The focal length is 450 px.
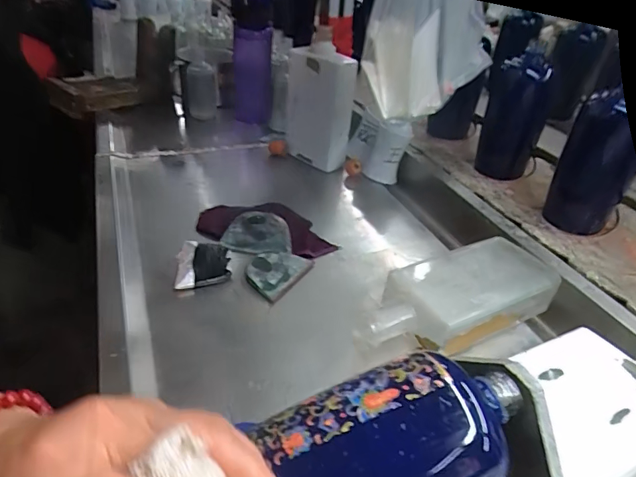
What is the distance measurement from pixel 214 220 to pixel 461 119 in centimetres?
49.4

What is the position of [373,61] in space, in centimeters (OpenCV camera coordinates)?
(6.5, -21.2, 54.1)

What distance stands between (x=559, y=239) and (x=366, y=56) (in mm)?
332

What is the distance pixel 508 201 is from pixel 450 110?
0.239m

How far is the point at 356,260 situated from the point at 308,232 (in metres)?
0.071

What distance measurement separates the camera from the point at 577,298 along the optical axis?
1.551 feet

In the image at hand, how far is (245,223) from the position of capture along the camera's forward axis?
21.54 inches

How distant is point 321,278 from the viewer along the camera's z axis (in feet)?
1.680

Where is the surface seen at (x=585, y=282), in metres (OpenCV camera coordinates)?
(0.291, 0.048, 0.493)

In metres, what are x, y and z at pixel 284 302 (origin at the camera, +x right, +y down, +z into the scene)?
(-0.036, 0.069, 0.473)

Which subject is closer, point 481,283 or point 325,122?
point 481,283

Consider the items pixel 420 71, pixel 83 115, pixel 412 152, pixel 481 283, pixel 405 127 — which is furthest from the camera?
pixel 83 115

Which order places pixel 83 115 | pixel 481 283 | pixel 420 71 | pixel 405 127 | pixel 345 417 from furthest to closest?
pixel 83 115 → pixel 405 127 → pixel 420 71 → pixel 481 283 → pixel 345 417

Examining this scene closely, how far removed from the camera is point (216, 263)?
1.643 feet

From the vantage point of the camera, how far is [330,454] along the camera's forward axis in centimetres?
20.4

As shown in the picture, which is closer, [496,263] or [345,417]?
[345,417]

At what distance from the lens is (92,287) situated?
5.093 feet

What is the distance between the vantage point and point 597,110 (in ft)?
1.737

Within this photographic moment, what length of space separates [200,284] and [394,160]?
1.297ft

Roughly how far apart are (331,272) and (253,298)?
9.9 centimetres

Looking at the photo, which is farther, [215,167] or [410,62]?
[215,167]

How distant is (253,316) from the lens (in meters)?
0.464

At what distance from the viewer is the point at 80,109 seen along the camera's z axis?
86.2 centimetres
